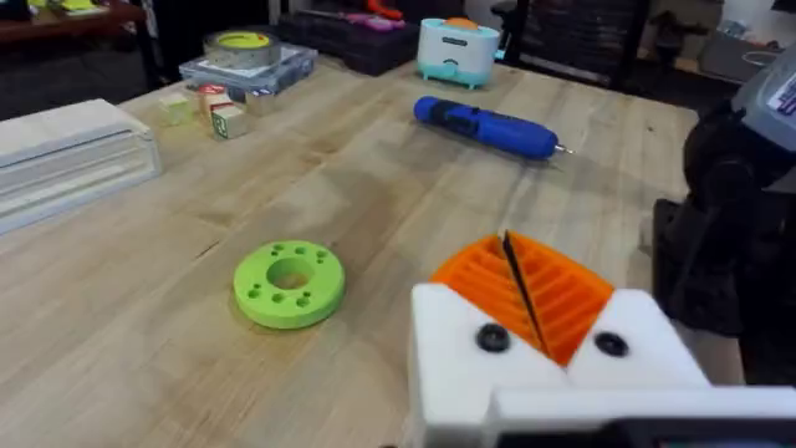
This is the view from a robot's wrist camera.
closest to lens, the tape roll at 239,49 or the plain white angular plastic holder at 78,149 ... plain white angular plastic holder
